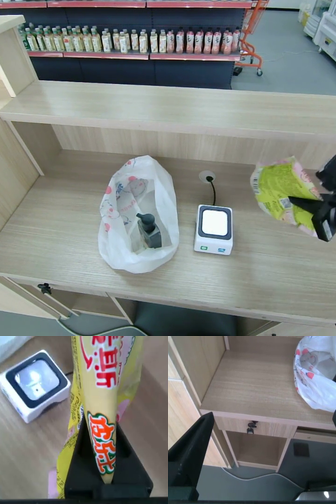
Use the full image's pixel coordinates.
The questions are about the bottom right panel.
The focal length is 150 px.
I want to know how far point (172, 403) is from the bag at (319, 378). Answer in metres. 0.442 metres
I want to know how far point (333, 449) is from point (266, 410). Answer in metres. 0.904 metres
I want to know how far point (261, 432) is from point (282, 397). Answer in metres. 0.148 metres
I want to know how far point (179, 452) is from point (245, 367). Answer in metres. 0.545 metres
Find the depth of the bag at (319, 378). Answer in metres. 0.438 metres
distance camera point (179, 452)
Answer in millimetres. 92 millimetres
